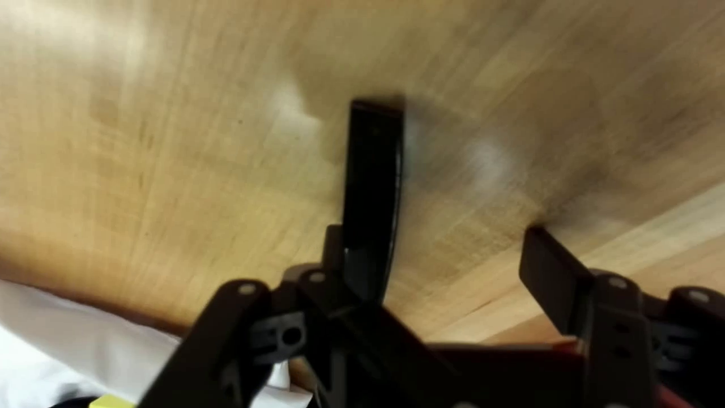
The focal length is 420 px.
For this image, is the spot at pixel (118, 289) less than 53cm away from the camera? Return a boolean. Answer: True
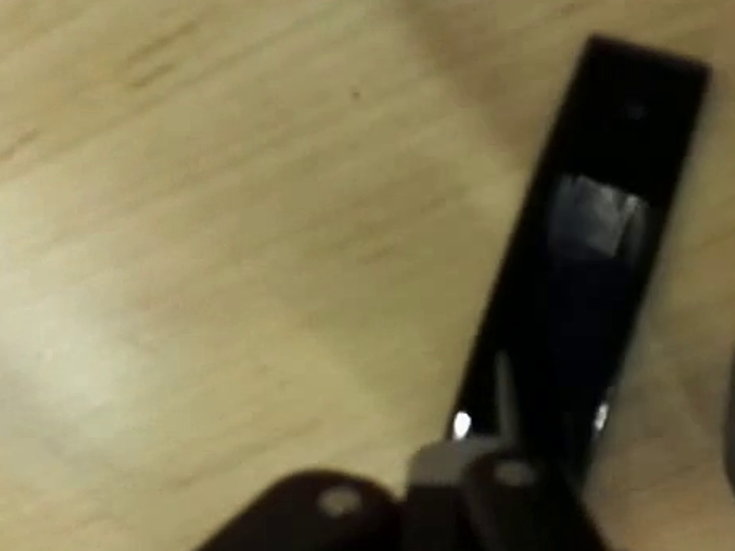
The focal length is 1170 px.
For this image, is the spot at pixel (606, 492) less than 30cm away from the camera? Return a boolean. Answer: True
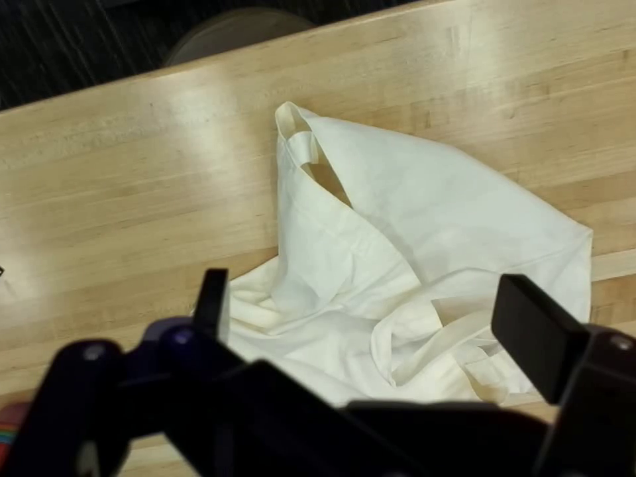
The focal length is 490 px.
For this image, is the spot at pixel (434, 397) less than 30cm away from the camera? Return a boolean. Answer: False
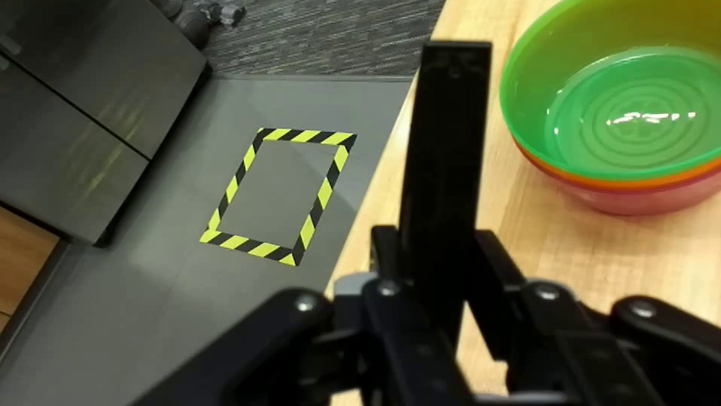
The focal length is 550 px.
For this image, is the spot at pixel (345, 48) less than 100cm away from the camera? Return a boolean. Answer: False
